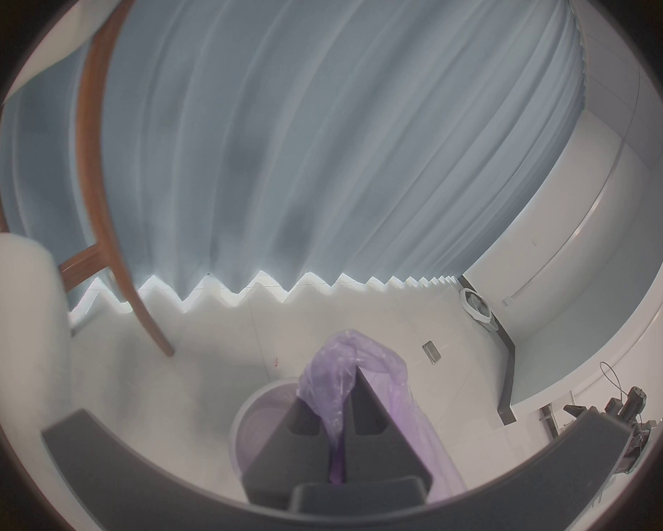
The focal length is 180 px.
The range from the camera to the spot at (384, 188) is 56.4 cm.
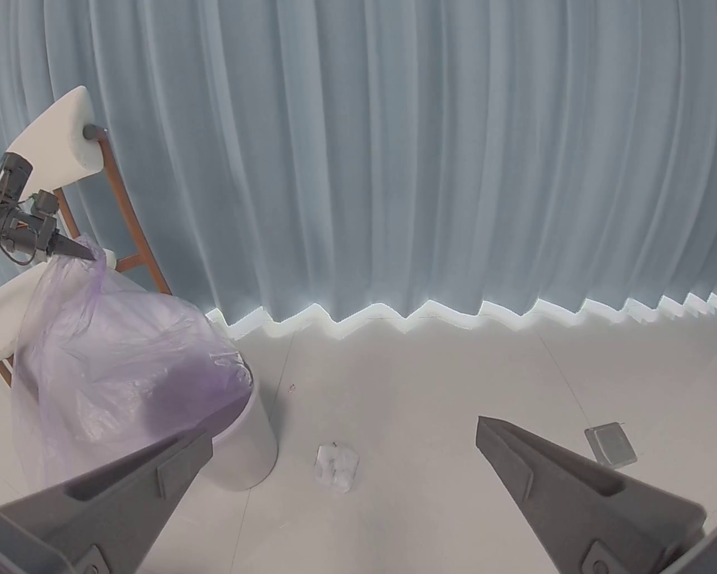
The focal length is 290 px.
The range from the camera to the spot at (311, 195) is 72.9 cm.
